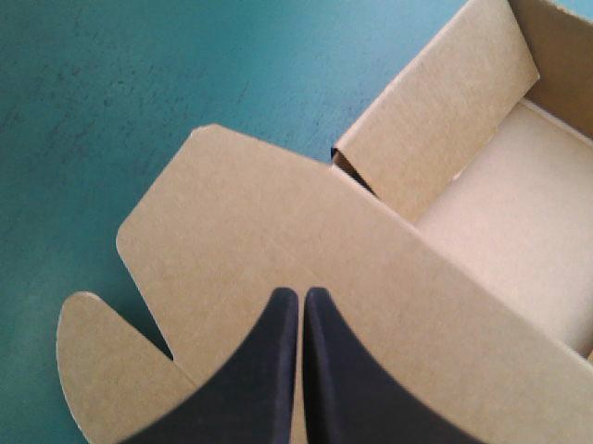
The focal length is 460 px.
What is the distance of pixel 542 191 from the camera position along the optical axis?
39.4cm

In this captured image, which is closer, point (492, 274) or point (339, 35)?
point (492, 274)

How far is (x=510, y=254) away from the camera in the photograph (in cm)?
37.9

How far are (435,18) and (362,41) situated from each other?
7.4 centimetres

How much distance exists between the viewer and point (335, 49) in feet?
1.464

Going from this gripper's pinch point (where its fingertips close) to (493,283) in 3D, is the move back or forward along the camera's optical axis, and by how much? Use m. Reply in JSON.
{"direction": "forward", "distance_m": 0.251}

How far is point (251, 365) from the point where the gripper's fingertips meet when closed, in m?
0.042

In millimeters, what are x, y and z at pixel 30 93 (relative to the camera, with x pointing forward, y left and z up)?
(449, 258, 104)

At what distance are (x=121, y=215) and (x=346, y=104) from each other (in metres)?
0.228

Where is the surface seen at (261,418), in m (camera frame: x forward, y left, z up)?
(0.065, 0.005, -0.031)

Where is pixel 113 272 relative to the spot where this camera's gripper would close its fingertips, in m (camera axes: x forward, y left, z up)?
(0.270, 0.156, -0.029)

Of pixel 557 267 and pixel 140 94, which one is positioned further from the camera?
pixel 140 94

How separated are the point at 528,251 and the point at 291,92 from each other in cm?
24.9

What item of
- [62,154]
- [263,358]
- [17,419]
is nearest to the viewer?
[263,358]

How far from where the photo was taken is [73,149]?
16.90 inches

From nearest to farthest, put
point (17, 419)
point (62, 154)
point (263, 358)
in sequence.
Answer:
point (263, 358), point (17, 419), point (62, 154)

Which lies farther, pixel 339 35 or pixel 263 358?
pixel 339 35

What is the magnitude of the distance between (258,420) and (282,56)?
41.9 cm

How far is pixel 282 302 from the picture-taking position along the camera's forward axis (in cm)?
10.8

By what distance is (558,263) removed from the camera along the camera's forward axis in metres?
0.375

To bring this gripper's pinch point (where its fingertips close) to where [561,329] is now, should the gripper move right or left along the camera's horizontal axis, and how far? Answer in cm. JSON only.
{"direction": "right", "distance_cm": 20.6}

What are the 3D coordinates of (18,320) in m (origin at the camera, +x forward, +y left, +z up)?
(0.384, 0.229, -0.100)

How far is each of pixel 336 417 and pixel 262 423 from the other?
0.011 m

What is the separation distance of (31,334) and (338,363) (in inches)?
14.99

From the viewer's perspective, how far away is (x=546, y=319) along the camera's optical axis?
1.189ft

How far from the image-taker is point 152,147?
42.6 cm

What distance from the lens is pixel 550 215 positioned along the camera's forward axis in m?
0.387
